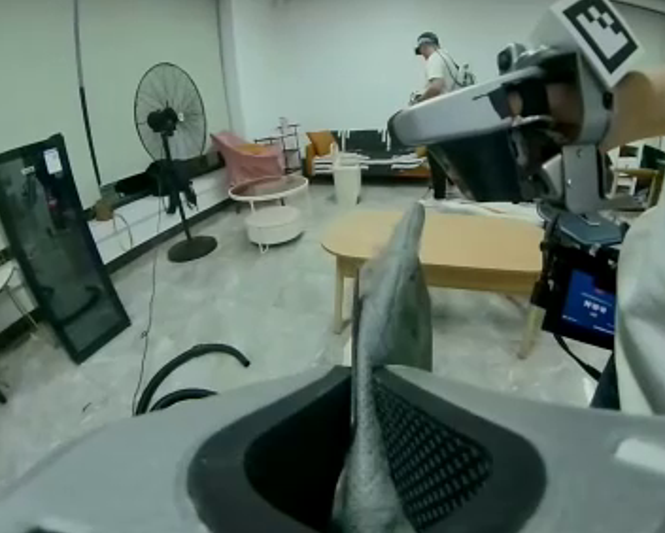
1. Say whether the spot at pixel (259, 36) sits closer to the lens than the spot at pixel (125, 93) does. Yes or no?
no
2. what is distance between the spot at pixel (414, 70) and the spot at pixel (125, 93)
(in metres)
3.26 metres
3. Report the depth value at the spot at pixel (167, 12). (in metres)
2.00 metres
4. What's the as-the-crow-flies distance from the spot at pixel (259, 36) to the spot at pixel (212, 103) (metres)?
1.16 metres
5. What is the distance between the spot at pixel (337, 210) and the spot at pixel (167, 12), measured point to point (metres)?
2.75 metres
